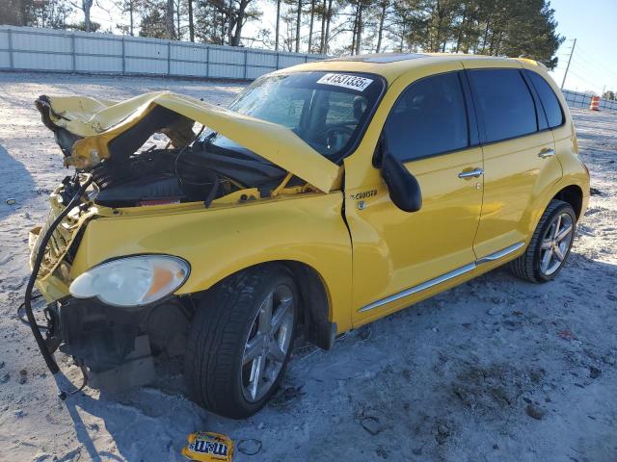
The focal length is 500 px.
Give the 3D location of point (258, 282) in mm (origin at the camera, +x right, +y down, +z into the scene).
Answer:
(-247, 257, 2508)

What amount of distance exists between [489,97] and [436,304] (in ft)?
5.50

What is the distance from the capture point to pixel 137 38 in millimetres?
25297

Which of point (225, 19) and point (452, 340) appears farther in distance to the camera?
point (225, 19)

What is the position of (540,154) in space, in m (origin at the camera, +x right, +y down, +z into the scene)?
(1.89, -0.62, 4.09)

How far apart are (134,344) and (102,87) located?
758 inches

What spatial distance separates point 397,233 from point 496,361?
1.16 meters

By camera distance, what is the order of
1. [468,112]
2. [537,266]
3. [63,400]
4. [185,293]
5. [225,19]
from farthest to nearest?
[225,19] → [537,266] → [468,112] → [63,400] → [185,293]

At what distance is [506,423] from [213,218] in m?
1.96

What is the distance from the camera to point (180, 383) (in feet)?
9.57

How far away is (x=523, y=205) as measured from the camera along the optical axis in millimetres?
4043

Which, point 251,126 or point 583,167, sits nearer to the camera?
point 251,126

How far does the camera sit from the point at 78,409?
2.70 m

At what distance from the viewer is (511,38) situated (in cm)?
3762

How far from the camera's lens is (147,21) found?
37656 mm

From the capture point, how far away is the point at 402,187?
9.02 ft

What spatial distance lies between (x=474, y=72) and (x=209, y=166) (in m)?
2.14

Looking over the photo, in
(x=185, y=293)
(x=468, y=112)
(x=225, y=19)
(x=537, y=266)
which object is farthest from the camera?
(x=225, y=19)

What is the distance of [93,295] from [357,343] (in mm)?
1886

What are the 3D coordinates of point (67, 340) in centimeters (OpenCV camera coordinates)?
(-112, 51, 234)

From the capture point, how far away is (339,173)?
9.32 feet

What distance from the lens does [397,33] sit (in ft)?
122

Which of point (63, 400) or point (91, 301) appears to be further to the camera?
point (63, 400)
